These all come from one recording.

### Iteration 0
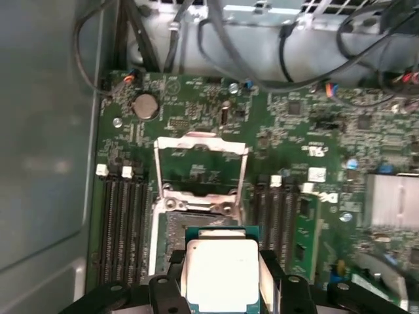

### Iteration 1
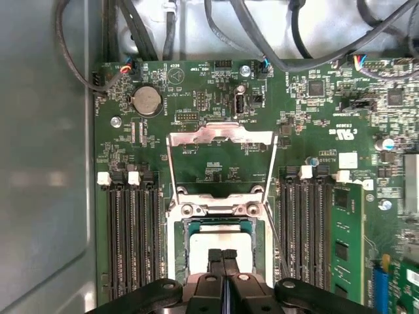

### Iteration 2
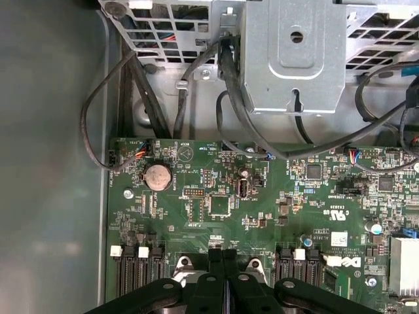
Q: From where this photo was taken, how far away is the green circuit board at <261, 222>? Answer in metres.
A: 0.204 m
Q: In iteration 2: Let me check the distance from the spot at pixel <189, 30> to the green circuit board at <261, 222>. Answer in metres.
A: 0.147 m
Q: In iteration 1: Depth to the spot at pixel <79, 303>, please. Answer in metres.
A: 0.171 m
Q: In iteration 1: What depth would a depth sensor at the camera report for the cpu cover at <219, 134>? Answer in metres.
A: 0.141 m
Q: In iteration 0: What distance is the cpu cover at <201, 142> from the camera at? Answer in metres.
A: 0.212 m
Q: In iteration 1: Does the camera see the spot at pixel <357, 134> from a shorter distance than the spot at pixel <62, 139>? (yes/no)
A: No
